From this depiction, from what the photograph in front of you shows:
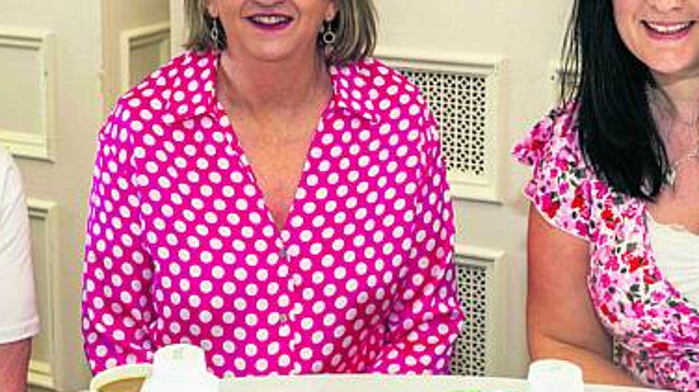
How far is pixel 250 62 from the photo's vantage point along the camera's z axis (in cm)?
229

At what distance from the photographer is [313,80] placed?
7.68 ft

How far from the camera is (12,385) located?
7.01ft

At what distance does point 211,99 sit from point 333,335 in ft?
1.23

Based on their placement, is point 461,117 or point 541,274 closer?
point 541,274

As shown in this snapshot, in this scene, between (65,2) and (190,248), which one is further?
(65,2)

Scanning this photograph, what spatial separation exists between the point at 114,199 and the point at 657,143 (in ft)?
2.47

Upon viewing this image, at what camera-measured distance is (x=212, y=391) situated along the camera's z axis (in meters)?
1.26

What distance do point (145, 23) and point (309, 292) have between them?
1.34 metres

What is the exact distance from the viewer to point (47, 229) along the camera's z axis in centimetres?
345

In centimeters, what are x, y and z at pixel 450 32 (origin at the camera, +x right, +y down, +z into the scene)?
(19, -31, 311)

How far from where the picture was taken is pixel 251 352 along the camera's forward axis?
224cm

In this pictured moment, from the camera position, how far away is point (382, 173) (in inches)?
90.2

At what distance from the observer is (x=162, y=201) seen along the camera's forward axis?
2.25 meters

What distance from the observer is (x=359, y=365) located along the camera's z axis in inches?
91.2

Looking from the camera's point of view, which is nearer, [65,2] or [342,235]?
[342,235]

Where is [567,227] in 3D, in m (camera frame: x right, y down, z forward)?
(0.29, 0.04, 2.19)

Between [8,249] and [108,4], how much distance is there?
49.7 inches

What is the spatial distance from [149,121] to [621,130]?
25.7 inches

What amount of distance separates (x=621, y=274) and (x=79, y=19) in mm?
1574

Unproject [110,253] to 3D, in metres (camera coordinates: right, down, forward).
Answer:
(-0.34, 0.08, 2.29)
